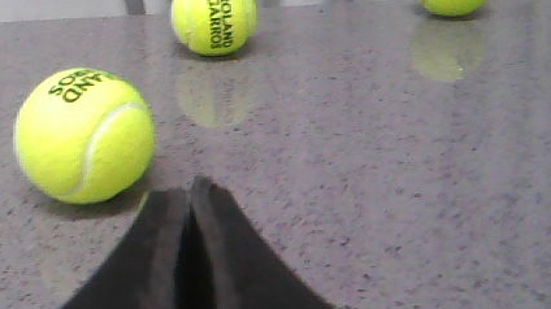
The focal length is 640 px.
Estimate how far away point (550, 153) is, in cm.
35.0
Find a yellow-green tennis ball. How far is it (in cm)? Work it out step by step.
Pixel: (83, 125)
Opposite edges: (35, 185), (133, 87)
Apparent span = sqrt((133 - 35)^2 + (185 - 87)^2) = 139 px
Physical span: about 6.6 cm
Depth = focal length * physical span / apparent span = 640 * 6.6 / 139 = 30.4 cm
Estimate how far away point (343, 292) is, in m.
0.256
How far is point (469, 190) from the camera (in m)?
0.320
